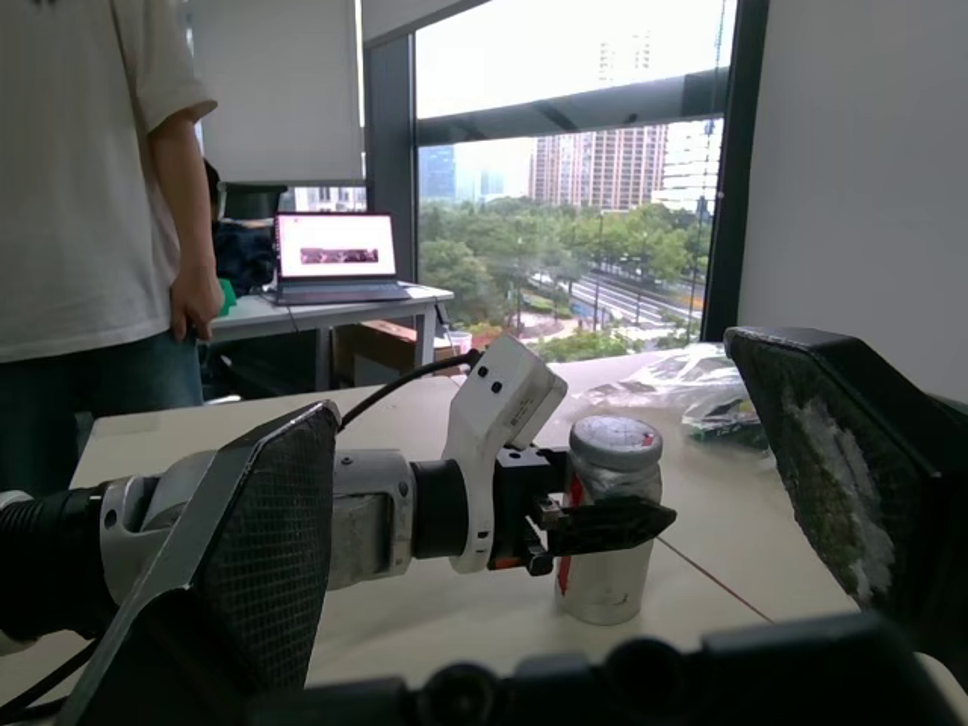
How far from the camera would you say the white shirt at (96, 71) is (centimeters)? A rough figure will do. 84 cm
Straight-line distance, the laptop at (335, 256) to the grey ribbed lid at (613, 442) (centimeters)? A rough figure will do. 118 cm
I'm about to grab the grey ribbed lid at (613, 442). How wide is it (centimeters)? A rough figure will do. 5 cm
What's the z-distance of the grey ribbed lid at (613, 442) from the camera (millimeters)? 306 mm
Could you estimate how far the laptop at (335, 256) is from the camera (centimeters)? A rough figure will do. 137 cm
